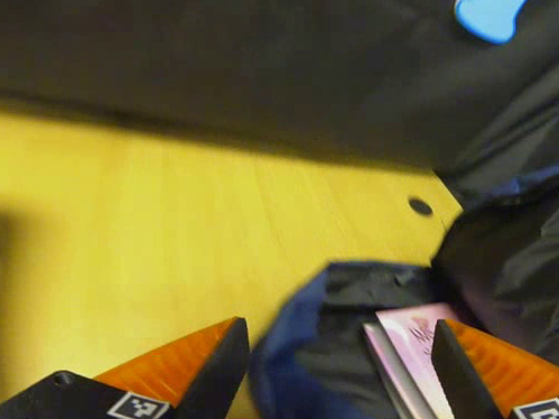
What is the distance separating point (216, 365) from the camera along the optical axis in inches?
4.50

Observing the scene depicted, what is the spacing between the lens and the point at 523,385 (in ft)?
0.256

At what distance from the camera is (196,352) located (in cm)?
12.0

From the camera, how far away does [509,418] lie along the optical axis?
6.4 cm

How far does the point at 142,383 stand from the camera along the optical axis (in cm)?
9.4

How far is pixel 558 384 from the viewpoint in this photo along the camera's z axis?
71mm

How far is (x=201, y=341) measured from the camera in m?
0.130

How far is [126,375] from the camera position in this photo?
9.8 centimetres
